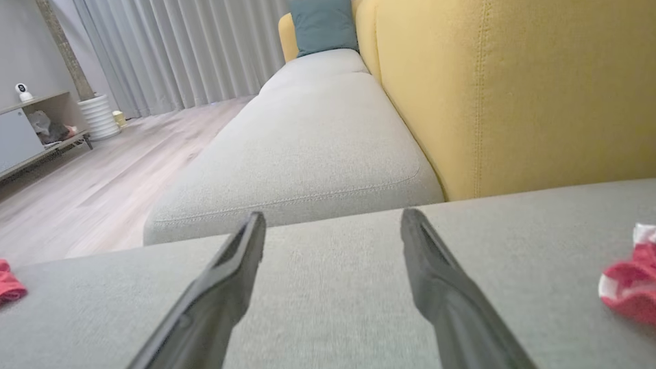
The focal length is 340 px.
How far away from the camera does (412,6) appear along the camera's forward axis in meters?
0.689

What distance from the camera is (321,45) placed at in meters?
2.500

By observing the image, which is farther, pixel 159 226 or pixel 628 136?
pixel 159 226

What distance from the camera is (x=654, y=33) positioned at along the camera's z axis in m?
0.388

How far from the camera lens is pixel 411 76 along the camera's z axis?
30.26 inches

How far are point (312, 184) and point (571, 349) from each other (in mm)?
432

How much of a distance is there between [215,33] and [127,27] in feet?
2.967

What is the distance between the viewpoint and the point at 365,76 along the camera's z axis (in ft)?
4.491

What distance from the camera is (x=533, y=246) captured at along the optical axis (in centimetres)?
29.8

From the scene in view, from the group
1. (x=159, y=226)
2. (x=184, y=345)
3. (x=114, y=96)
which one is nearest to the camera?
(x=184, y=345)

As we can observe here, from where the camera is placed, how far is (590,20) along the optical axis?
387 millimetres

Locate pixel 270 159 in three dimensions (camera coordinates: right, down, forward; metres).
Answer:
(-0.115, -0.050, 0.674)

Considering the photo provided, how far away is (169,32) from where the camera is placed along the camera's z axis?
134.96 inches

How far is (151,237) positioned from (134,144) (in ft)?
8.012

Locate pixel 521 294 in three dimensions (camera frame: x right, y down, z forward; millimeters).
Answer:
(146, 83, 250)

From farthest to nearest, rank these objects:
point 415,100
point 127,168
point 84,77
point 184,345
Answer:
point 84,77 > point 127,168 > point 415,100 > point 184,345

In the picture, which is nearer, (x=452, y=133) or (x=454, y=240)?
(x=454, y=240)

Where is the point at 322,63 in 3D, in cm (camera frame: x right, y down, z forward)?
(-3.2, -68.8, 193.9)

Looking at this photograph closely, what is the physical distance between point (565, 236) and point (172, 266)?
0.406 metres

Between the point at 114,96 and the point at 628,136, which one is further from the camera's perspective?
the point at 114,96

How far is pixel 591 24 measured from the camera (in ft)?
1.274

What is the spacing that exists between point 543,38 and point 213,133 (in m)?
2.382

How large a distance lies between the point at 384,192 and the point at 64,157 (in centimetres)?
318.9
